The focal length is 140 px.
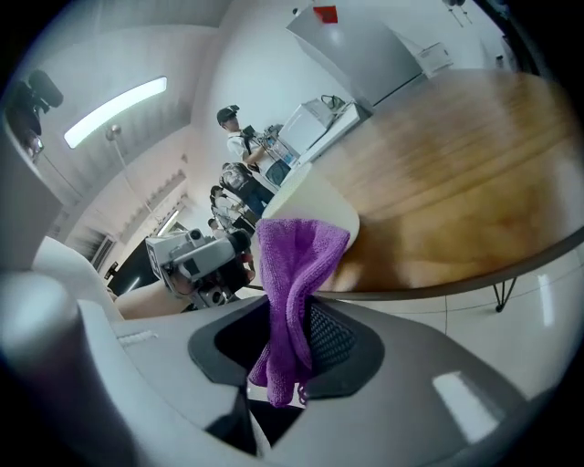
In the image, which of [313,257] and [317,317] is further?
[313,257]

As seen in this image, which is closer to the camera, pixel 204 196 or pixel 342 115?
pixel 342 115

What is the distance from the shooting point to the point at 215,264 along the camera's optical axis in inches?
5.63

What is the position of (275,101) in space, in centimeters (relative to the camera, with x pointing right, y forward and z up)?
(-20.7, 141.6, 168.2)

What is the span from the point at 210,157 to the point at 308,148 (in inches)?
106.20

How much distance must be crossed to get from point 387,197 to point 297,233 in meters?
0.13

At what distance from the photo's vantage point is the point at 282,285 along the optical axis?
3.77 inches

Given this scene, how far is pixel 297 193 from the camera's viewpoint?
5.16 inches

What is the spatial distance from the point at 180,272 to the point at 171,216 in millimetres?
5707

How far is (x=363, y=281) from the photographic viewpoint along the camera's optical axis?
0.12 metres

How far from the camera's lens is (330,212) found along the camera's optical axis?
0.13 m

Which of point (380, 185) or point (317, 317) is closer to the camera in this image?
point (317, 317)

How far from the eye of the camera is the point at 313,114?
2.561 ft

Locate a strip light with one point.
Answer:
(114,110)

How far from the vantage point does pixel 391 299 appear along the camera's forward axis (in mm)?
96

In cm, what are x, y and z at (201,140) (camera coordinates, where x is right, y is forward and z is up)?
(-190.8, 233.1, 189.8)

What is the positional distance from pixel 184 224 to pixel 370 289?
19.231 feet

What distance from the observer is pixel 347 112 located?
0.81 meters
